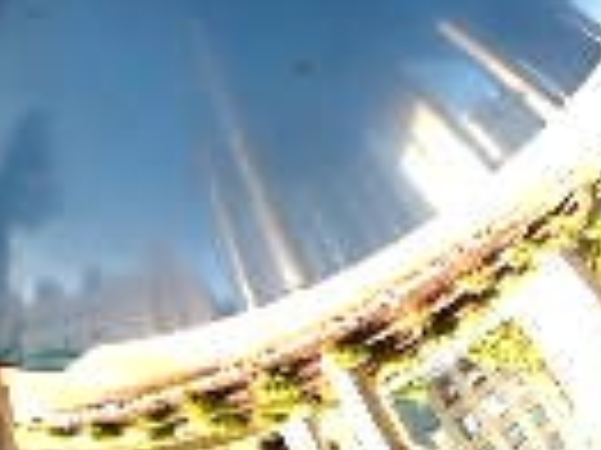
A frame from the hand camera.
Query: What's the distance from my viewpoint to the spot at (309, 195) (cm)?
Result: 19.4
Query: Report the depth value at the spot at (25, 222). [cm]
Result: 12.6
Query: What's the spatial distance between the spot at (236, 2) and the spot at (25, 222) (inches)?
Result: 5.0
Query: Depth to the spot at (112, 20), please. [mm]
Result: 72
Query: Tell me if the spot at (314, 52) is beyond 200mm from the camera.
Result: no
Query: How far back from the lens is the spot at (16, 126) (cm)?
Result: 8.7
